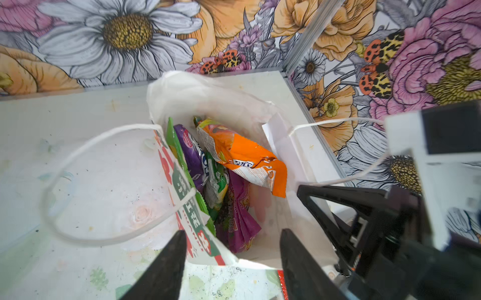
Input: vector from the fingertips to the small orange sachet, camera axes (x forward, y left, z up), in centimeters?
Output: (10.9, -0.3, 4.2)
